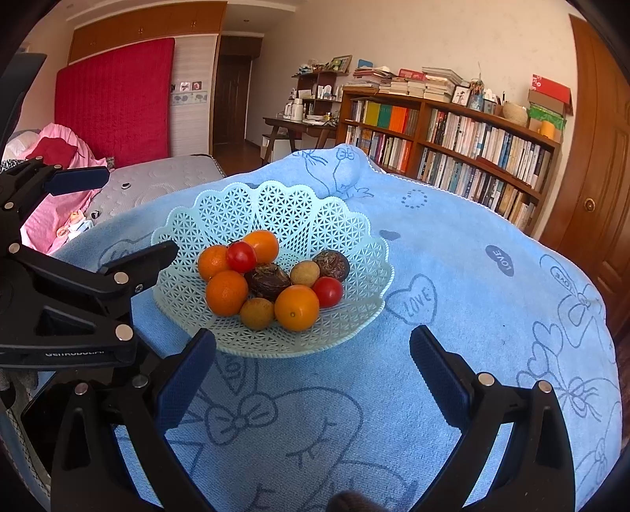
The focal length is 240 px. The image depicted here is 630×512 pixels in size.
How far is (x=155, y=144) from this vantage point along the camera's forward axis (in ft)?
7.732

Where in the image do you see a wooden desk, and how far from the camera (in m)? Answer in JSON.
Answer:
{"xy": [299, 126], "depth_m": 1.910}

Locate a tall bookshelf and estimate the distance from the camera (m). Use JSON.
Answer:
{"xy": [453, 150], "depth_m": 1.103}

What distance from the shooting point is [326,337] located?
174 millimetres

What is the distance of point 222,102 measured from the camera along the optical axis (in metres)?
4.326

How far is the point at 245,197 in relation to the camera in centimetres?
27.5

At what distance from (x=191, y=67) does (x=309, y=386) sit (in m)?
3.830

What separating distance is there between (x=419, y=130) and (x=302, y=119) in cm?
142.8

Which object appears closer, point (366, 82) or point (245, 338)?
point (245, 338)

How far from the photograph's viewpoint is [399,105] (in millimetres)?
1368

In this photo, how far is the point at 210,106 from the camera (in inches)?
109.31

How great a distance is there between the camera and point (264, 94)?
3.734 m

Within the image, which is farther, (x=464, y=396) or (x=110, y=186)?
(x=110, y=186)

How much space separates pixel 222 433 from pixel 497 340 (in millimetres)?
276

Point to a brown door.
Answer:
[599, 158]

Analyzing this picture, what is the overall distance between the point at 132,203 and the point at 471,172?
191.6 cm

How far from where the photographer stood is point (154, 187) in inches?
51.21

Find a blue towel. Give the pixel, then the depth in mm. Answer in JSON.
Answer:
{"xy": [453, 256], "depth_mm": 315}

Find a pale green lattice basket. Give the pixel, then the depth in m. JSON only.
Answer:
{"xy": [213, 221], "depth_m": 0.254}

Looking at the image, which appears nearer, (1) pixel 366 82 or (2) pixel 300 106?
(1) pixel 366 82

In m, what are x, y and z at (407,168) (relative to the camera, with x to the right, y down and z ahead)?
(0.599, -0.574, 1.378)

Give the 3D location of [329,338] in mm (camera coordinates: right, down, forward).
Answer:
(12, 56, 165)
